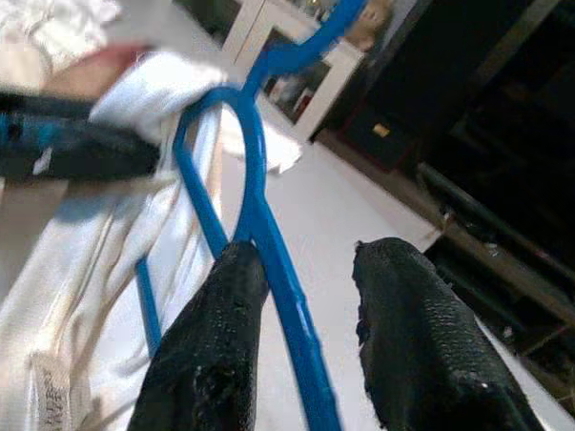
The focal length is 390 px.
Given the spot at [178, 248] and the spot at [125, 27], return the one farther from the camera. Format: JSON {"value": "spot at [125, 27]"}
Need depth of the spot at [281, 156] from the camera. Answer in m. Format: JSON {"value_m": 0.682}
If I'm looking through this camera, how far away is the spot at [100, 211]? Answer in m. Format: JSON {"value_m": 0.166}
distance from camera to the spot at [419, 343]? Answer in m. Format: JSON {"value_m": 0.063}
